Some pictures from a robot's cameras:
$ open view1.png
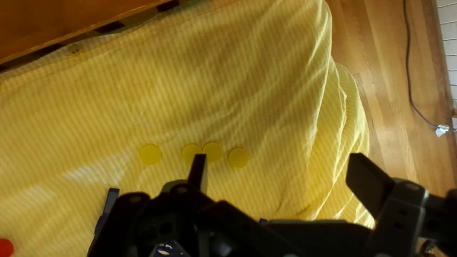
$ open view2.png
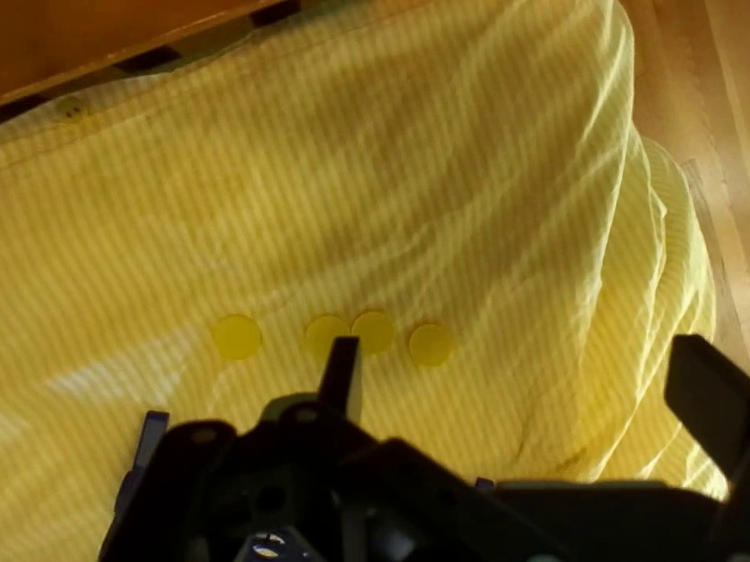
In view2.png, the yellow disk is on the left.
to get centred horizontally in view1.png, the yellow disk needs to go right.
